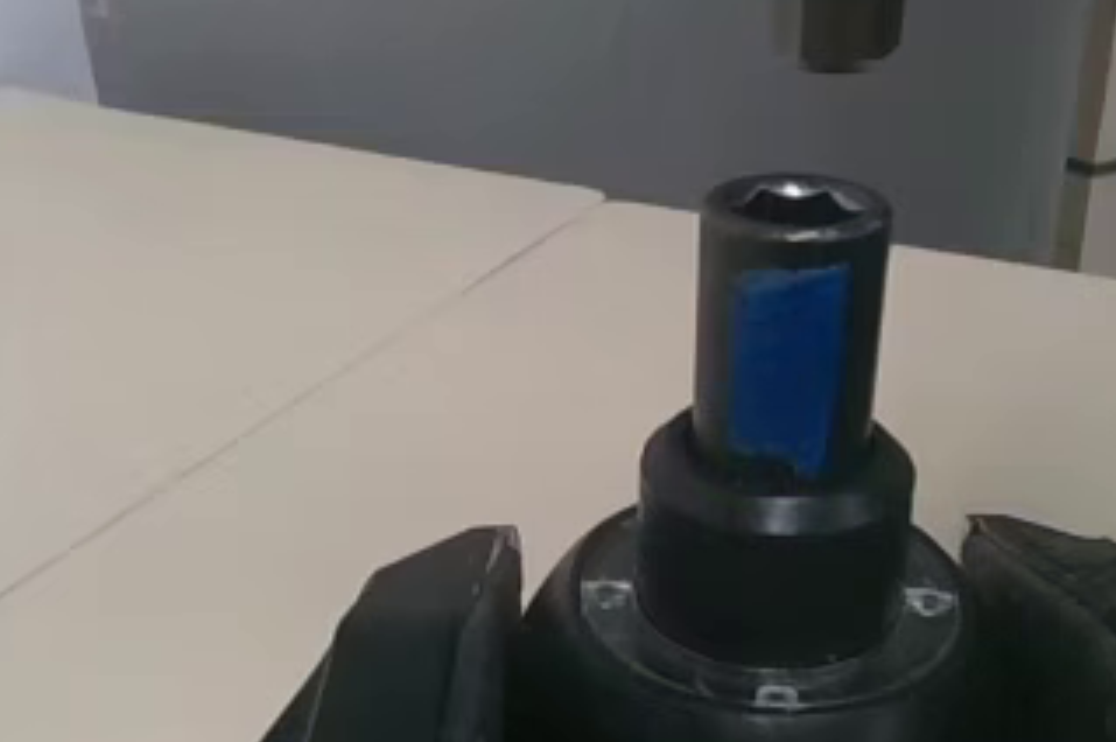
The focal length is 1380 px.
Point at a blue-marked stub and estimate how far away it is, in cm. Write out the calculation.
Location: (788, 313)
Edge pixels: (777, 461), (794, 269)
Apparent size = sqrt((794 - 777)**2 + (461 - 269)**2) = 193 px
Actual size ~ 1.1 cm
Distance = focal length * actual size / apparent size = 1380 * 1.1 / 193 = 7.9 cm
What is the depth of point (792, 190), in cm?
7.7
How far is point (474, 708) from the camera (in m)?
0.07
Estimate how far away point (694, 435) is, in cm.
8.1
